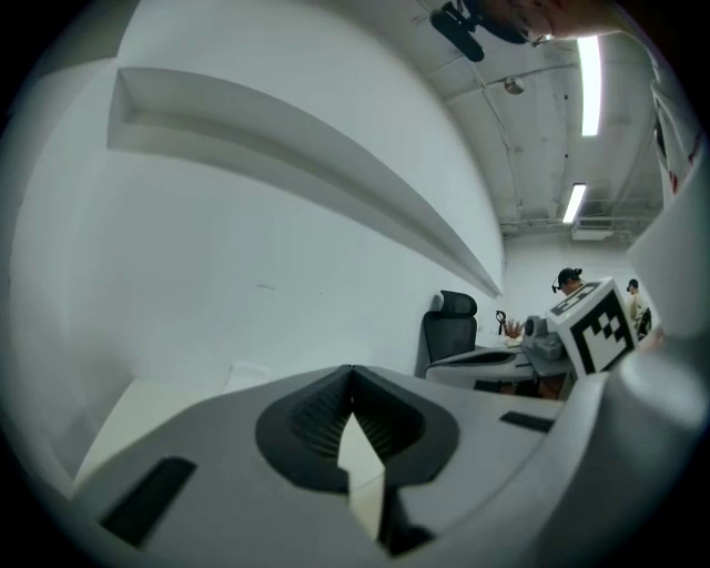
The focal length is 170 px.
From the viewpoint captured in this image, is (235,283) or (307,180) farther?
(307,180)

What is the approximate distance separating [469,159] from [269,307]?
90.26 inches

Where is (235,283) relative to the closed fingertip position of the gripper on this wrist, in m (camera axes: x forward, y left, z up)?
(0.258, 0.306, 0.054)

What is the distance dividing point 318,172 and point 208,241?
0.393m

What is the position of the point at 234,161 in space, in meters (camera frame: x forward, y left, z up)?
(0.330, 0.322, 0.328)

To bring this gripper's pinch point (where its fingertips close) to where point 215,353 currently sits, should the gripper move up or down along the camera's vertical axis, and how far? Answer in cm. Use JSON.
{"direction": "down", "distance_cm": 12.3}

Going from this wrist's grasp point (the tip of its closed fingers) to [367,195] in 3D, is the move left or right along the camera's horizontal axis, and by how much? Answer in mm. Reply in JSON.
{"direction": "right", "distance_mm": 43}

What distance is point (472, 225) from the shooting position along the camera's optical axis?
1.126 meters

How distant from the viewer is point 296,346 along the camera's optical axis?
0.474m

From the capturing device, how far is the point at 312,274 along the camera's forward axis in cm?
50.0

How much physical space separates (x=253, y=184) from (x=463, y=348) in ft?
4.373

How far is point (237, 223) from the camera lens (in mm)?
361

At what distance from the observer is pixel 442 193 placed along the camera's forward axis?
0.739 meters

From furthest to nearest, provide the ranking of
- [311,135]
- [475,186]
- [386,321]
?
[475,186] > [386,321] > [311,135]

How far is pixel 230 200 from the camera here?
1.119 feet

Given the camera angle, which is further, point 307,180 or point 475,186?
point 475,186

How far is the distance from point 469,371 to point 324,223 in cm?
52.0

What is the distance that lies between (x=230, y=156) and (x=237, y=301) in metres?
0.389

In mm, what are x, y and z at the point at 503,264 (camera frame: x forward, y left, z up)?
(3243, -3561, 464)

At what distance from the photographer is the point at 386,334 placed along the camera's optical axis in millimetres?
727

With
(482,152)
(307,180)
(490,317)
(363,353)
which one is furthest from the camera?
(490,317)

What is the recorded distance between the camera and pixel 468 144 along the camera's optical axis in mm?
1499

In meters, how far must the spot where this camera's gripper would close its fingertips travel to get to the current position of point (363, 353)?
0.582

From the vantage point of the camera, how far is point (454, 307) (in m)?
0.987

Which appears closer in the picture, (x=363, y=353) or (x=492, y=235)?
(x=363, y=353)

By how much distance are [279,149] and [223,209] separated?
9.87 inches

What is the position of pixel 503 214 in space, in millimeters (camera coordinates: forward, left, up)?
(2903, -3359, 1574)
